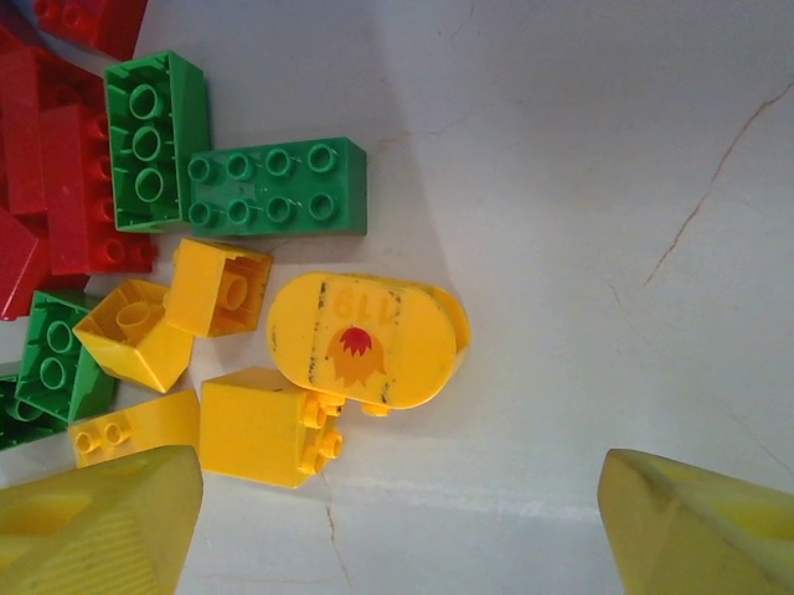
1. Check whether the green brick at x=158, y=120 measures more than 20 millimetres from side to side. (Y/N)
Y.
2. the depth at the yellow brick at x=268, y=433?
161 millimetres.
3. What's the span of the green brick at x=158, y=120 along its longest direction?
65 millimetres.
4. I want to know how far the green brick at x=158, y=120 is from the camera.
185 millimetres.
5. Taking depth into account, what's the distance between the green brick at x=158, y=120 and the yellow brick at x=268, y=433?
125 millimetres.
